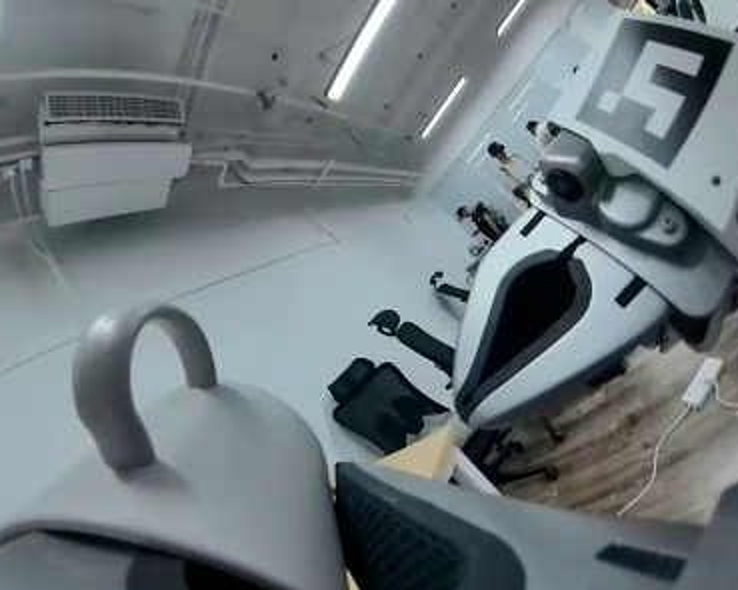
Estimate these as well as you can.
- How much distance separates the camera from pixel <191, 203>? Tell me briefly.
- I'd estimate 2.26 m.
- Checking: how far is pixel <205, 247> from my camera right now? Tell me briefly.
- I'd estimate 2.01 m.
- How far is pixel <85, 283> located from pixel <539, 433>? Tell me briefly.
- I'd say 2.69 m.
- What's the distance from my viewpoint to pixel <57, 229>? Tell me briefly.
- It's roughly 1.32 m from the lens.
